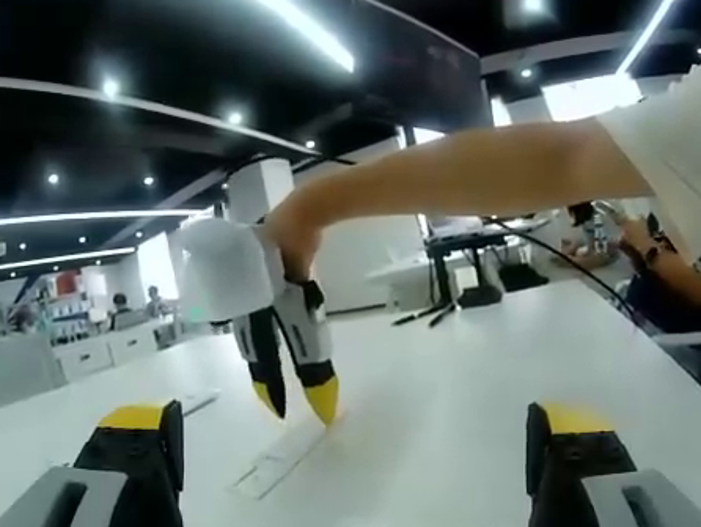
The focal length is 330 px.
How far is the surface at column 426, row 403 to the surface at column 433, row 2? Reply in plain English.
The actual distance between the surface at column 426, row 403 and the surface at column 433, row 2 is close to 128.3 in.

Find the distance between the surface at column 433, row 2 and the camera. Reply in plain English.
The distance from the camera to the surface at column 433, row 2 comes out to 89.5 in.

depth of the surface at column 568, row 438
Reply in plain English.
The depth at the surface at column 568, row 438 is 2.8 in.

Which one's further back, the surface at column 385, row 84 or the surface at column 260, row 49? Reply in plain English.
From the camera's viewpoint, the farther of the surface at column 385, row 84 and the surface at column 260, row 49 is the surface at column 260, row 49.

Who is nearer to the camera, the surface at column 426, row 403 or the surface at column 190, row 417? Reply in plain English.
Depth-wise, of the surface at column 426, row 403 and the surface at column 190, row 417, the nearer is the surface at column 426, row 403.

